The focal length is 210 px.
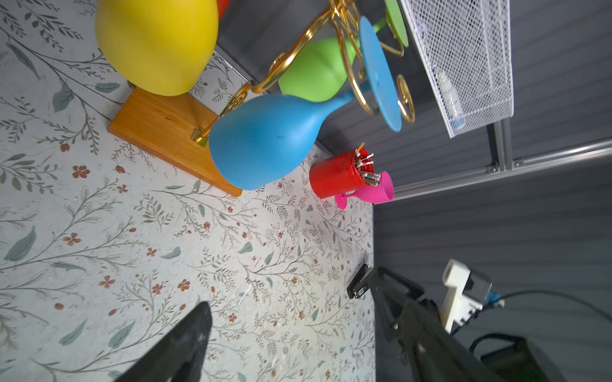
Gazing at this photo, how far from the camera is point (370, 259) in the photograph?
2.639 ft

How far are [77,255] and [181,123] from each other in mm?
218

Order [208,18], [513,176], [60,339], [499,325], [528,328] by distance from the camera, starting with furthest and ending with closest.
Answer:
[513,176] > [499,325] > [528,328] > [60,339] > [208,18]

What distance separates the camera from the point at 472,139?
647mm

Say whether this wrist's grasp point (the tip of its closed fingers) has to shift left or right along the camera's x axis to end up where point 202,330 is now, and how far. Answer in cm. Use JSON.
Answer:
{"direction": "left", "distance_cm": 4.1}

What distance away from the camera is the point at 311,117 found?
18.1 cm

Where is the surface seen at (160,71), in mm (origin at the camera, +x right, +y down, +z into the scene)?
(-122, -94, 179)

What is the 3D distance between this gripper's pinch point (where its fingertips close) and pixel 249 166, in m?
0.143

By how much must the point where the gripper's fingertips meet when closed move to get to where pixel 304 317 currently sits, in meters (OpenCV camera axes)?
(-0.003, 0.228, 0.414)

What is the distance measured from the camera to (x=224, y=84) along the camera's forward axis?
1.543 ft

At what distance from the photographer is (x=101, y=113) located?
301 mm

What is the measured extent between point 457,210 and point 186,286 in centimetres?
85.8

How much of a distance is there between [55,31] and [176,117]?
0.160 metres

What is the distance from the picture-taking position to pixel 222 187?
403 mm

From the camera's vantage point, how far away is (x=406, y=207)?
2.981ft

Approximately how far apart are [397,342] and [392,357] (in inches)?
22.83

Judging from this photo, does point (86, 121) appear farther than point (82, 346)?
Yes

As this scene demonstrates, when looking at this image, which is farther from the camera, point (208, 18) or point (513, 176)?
point (513, 176)

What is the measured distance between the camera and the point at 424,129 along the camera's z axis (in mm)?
640

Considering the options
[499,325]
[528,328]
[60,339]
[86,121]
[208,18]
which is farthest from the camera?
[499,325]

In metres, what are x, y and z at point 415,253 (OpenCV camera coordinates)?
(0.415, 0.221, 0.813)

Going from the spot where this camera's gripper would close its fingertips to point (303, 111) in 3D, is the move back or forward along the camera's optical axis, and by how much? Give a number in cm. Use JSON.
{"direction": "forward", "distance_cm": 8.6}

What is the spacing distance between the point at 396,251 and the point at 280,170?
2.624 feet

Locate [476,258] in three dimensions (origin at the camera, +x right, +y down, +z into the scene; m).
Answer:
(0.543, 0.201, 0.685)

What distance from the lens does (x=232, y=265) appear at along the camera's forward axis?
0.401 meters

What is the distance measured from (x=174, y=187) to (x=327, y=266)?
1.413 feet

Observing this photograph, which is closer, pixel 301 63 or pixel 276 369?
pixel 301 63
